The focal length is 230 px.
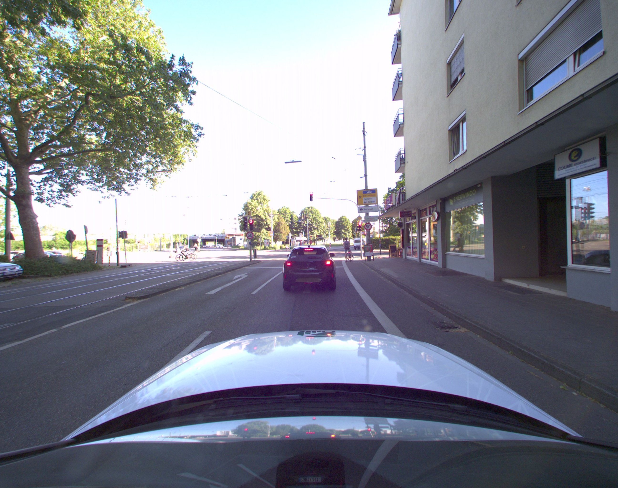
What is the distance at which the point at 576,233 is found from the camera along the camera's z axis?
4.77 meters

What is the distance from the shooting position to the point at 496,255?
277 inches

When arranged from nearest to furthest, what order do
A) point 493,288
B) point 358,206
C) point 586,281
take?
point 586,281 → point 493,288 → point 358,206

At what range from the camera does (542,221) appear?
280 inches

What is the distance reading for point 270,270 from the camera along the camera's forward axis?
43.6 feet

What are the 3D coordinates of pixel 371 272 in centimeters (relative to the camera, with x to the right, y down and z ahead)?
(283, 142, 1119)

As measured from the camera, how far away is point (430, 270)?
9.77m

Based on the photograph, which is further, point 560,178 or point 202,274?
point 202,274

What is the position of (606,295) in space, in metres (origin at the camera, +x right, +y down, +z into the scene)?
(5.22, 0.93, 4.12)

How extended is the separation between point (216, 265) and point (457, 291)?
1508 centimetres

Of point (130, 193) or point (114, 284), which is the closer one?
point (114, 284)

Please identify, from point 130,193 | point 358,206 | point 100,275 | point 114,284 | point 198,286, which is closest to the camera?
point 198,286

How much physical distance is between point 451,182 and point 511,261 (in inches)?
117

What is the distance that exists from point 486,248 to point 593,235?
2.93 metres

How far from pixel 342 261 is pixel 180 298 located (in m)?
13.0

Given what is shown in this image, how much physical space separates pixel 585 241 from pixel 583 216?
511 millimetres

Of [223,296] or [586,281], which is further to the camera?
[223,296]

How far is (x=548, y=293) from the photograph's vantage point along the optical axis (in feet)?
17.5

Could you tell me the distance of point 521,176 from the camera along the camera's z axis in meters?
6.94

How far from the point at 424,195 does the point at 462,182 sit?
2.19 meters

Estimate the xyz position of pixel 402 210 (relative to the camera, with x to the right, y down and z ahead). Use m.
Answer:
(5.30, -1.89, 13.83)

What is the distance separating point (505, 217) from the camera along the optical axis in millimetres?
7014

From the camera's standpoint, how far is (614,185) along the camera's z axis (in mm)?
3929
